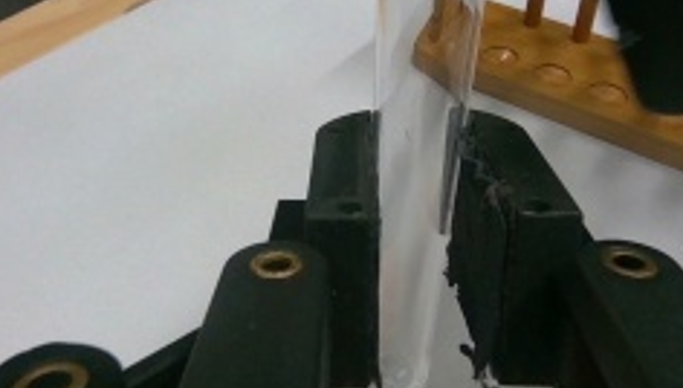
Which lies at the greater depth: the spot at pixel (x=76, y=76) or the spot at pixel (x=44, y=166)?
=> the spot at pixel (x=76, y=76)
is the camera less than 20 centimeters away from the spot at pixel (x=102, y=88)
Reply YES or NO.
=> NO
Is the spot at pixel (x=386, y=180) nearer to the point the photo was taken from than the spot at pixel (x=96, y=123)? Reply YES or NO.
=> YES
